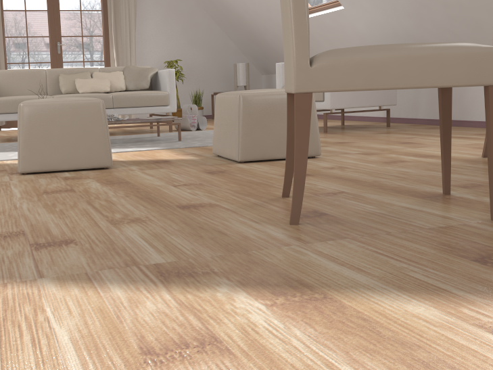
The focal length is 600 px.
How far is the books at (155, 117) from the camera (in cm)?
509.1
